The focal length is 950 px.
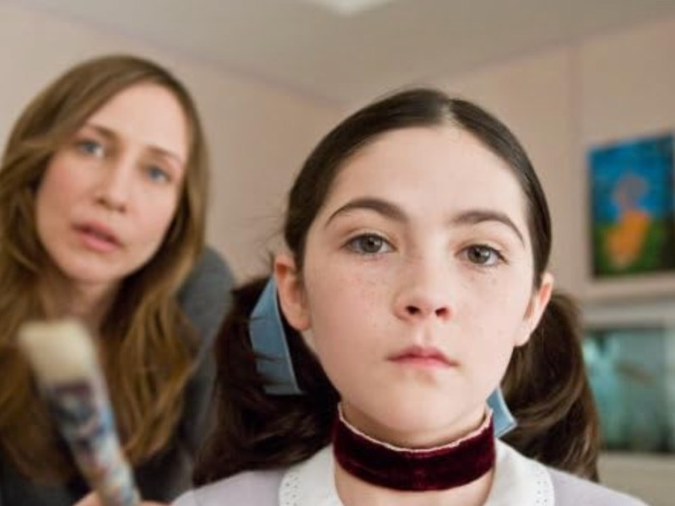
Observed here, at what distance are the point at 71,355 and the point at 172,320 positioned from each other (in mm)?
965

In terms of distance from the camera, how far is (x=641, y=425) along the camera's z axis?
286cm

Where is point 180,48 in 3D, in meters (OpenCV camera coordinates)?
(-0.56, -0.73, 3.42)

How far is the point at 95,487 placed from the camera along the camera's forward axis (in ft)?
1.27

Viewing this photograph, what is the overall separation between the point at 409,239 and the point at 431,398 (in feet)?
0.37

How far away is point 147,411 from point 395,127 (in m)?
0.62

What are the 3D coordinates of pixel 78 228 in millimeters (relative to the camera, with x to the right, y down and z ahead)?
(-317, -29, 1168)

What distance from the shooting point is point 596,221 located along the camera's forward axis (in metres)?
3.19

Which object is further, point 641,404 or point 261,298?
point 641,404

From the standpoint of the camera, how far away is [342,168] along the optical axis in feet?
2.51

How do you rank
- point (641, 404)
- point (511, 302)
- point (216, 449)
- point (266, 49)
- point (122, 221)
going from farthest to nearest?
point (266, 49)
point (641, 404)
point (122, 221)
point (216, 449)
point (511, 302)

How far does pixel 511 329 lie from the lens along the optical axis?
70 centimetres

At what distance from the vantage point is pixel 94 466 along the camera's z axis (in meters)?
0.37

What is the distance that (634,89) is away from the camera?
3.15m

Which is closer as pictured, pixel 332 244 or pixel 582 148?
pixel 332 244

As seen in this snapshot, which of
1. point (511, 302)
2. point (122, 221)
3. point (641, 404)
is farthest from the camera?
point (641, 404)

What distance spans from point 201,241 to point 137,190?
16 cm

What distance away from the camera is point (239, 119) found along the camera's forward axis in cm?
365

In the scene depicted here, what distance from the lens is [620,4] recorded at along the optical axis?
9.84 feet

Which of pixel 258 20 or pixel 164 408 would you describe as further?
pixel 258 20

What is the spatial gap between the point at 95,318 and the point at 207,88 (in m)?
2.34

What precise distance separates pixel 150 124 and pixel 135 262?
0.59ft

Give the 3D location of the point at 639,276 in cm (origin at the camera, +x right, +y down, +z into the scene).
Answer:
(97, 7, 307)
